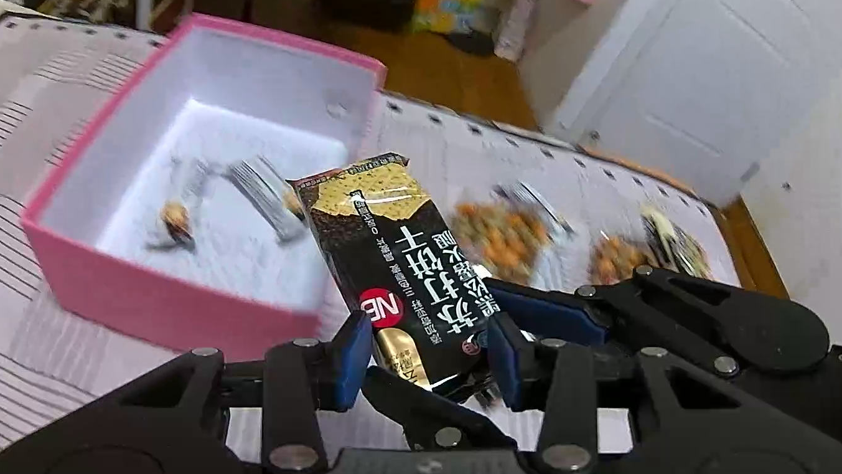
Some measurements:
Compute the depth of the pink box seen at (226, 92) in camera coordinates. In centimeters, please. 46.2 cm or so.
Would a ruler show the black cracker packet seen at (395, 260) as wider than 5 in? Nope.
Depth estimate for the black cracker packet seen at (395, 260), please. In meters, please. Roughly 0.189 m from the viewpoint.
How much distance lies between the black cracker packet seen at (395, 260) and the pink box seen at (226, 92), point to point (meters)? It comes to 0.373 m.
